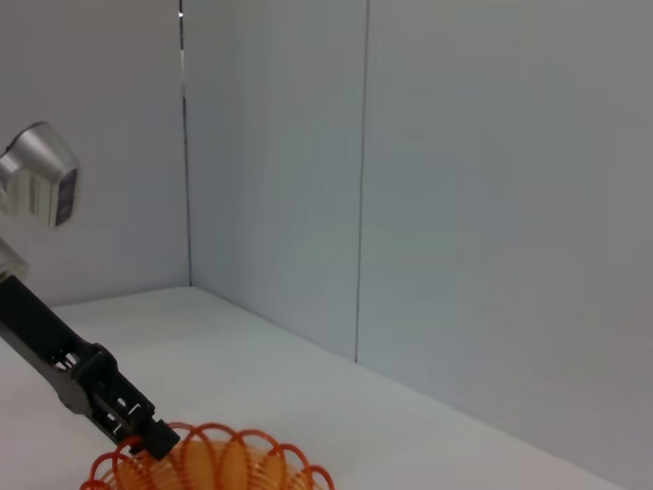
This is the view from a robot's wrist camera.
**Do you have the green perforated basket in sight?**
No.

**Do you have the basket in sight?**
Yes.

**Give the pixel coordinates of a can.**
Not in the image.

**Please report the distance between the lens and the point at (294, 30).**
62.8cm.

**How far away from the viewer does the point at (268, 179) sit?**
70.4cm.

